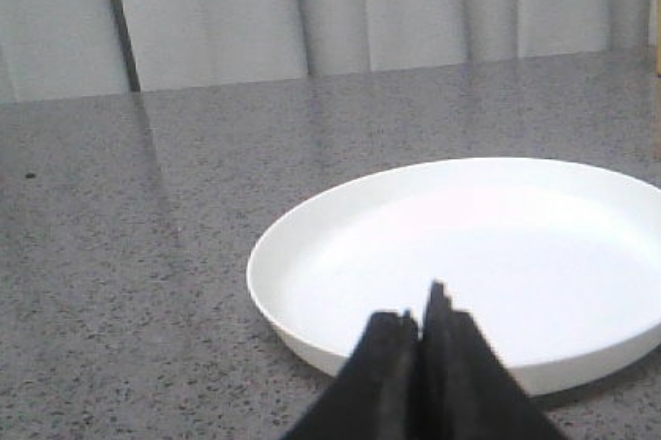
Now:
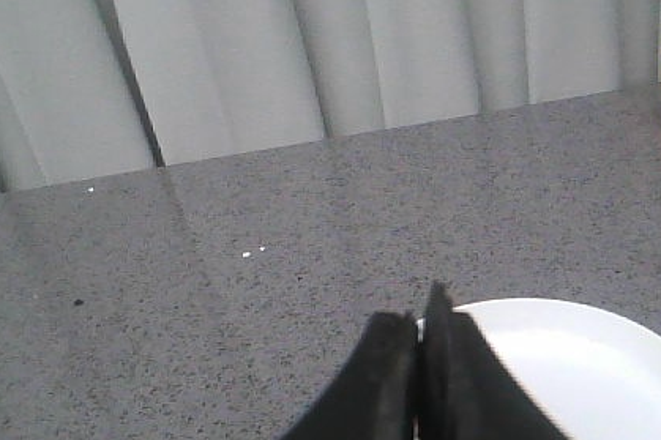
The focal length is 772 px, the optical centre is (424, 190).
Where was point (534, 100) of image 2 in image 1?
[522, 55]
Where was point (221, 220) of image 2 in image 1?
[192, 128]
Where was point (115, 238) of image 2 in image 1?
[80, 139]
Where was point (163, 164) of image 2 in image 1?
[139, 90]
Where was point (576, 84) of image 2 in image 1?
[566, 40]
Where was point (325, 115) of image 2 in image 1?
[310, 55]
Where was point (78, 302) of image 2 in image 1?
[31, 179]
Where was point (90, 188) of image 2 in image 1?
[60, 107]
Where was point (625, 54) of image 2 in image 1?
[616, 14]
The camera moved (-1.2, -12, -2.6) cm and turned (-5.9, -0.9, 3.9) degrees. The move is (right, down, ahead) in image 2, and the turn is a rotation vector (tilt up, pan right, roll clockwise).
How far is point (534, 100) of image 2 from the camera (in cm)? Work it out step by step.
In image 1: (522, 55)
Lens distortion: small
With the camera's turn undone = (522, 55) rotated by (5.9, 0.9, -3.9) degrees = (524, -36)
Shift in y = -36 - 100 = -136 px
Pixels from centre = -36 - 190 = -226 px
Depth = (focal length × move down - pixels from centre × move ahead) / shift = (772 × (-12) - (-226) × (-2.6)) / (-136) = (-9264 - 587.6) / (-136) = -9851.6 / (-136) = 72.4 cm
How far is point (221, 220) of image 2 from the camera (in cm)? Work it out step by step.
In image 1: (192, 128)
Lens distortion: small
With the camera's turn undone = (192, 128) rotated by (5.9, 0.9, -3.9) degrees = (196, 63)
Shift in y = 63 - 220 = -157 px
Pixels from centre = 63 - 190 = -127 px
Depth = (focal length × move down - pixels from centre × move ahead) / shift = (772 × (-12) - (-127) × (-2.6)) / (-157) = (-9264 - 330.2) / (-157) = -9594.2 / (-157) = 61.1 cm
